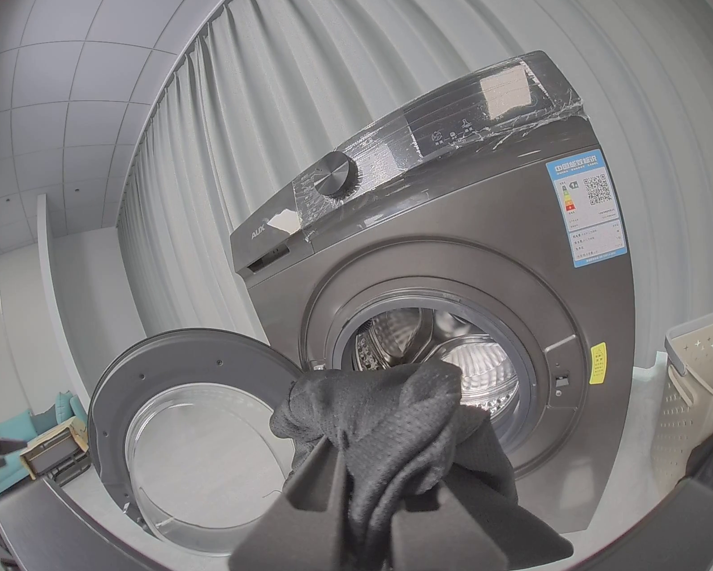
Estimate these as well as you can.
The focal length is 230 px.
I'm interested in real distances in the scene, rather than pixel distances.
Distance (the spot at pixel 170,273, the spot at pixel 469,335):
231.0cm.
depth reading for the spot at pixel 549,216:
19.1cm.
deeper object, the spot at pixel 224,346 vs the spot at pixel 170,273:
The spot at pixel 170,273.
estimated 3D distance, the spot at pixel 549,216 to the spot at pixel 378,135:
21.5cm.
the spot at pixel 469,335 depth value:
54.6cm.
the spot at pixel 397,253 distance from the spot at pixel 493,166:
15.0cm.
depth of the spot at pixel 493,166:
20.5cm.
